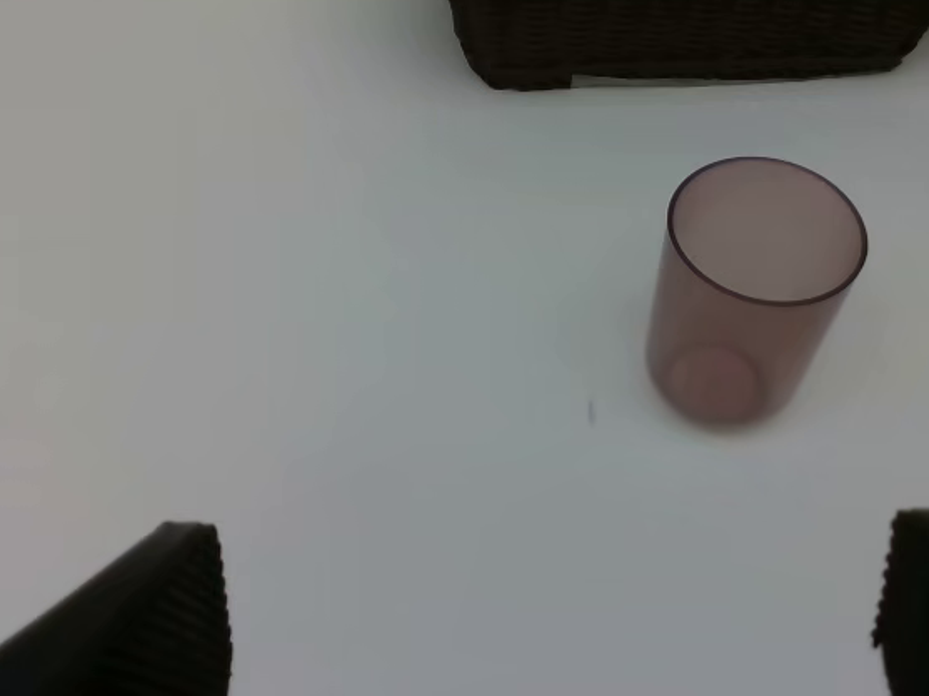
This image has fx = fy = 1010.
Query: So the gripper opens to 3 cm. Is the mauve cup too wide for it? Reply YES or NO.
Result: YES.
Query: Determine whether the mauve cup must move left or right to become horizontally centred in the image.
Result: Left.
